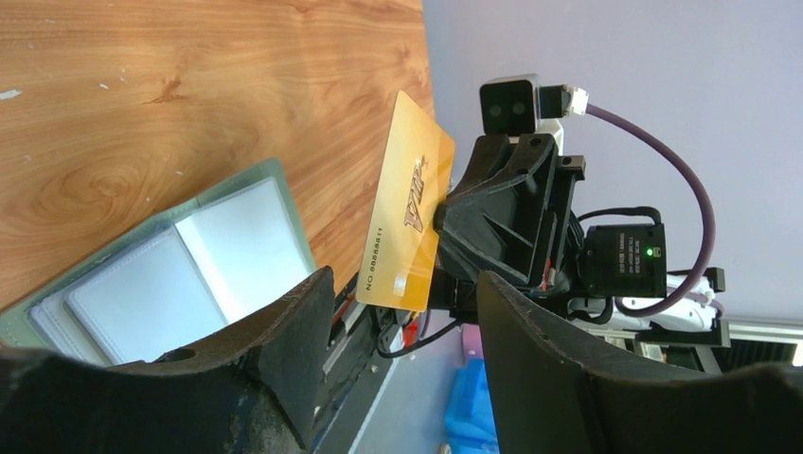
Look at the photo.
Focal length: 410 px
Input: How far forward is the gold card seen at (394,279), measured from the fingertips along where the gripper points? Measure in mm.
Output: 10
